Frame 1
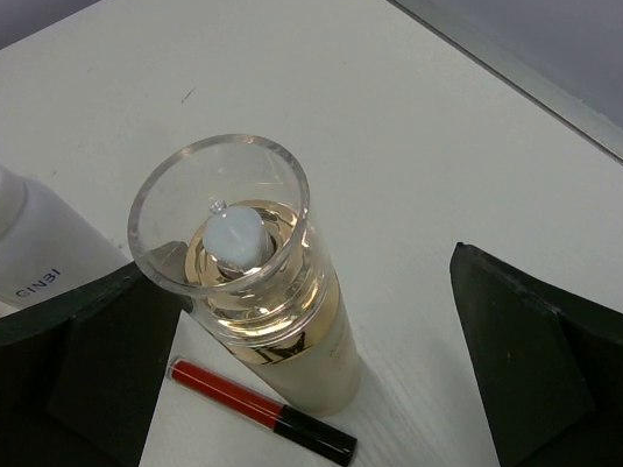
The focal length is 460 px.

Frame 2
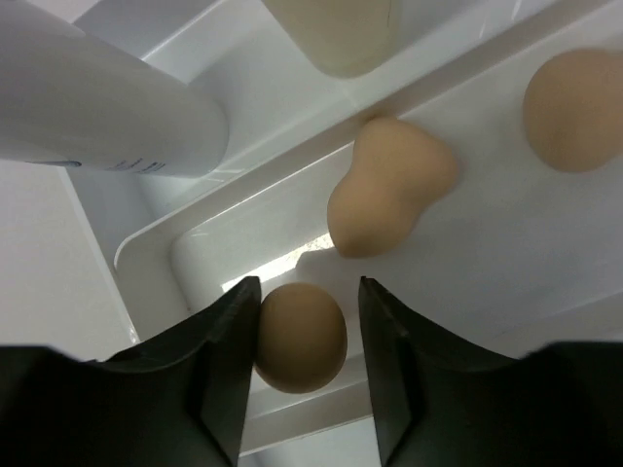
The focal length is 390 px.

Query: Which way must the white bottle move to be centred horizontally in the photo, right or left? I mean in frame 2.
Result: right
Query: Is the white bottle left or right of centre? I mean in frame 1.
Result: left
